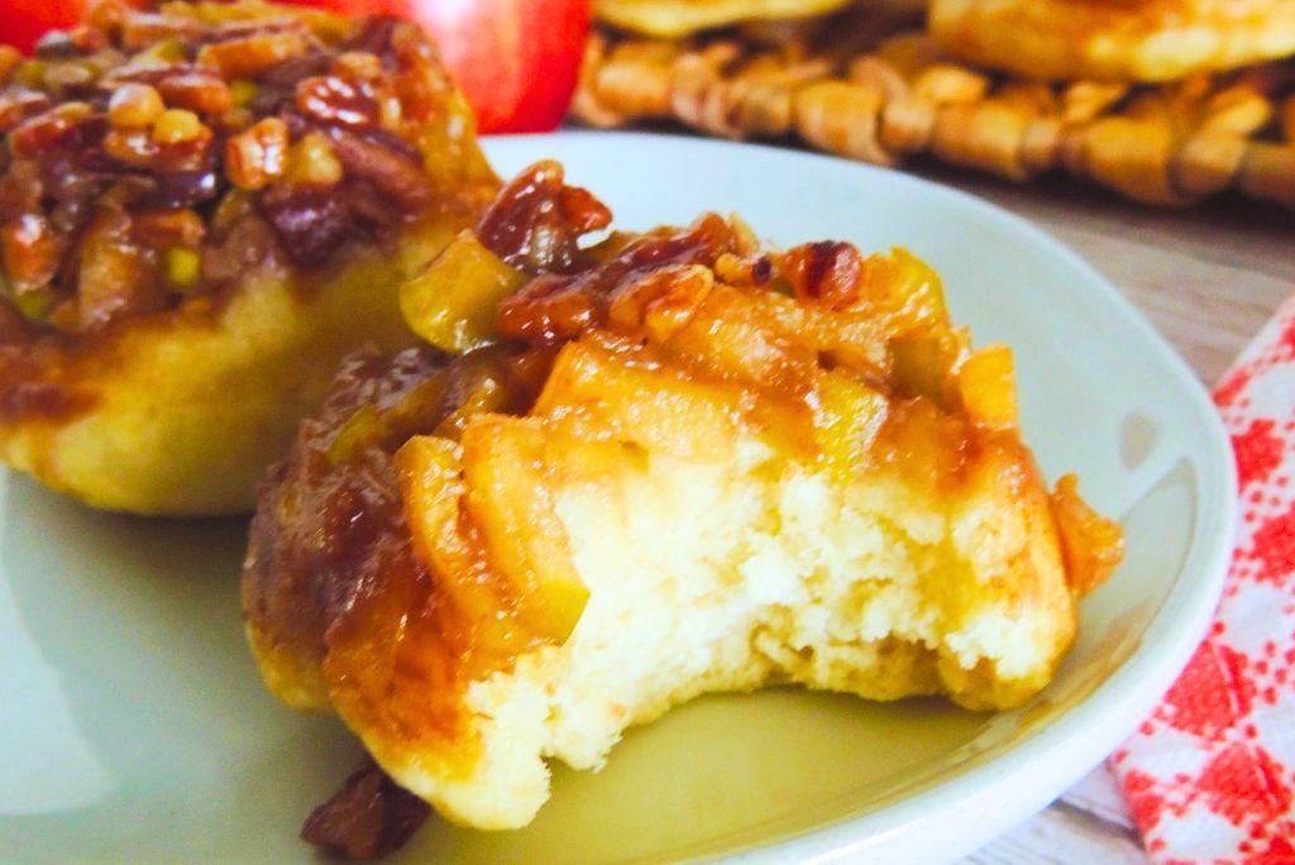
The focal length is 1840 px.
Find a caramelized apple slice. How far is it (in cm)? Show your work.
Pixel: (521, 522)
Endpoints: (484, 416), (564, 641)
Size in pixels = √((564 - 484)² + (641 - 416)²) = 239 px
True size ≈ 2.0 cm
Depth = focal length · true size / size in pixels = 1840 · 2.0 / 239 = 15.4 cm
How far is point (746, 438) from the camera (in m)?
0.165
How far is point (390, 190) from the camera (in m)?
0.205
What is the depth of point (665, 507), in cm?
16.6
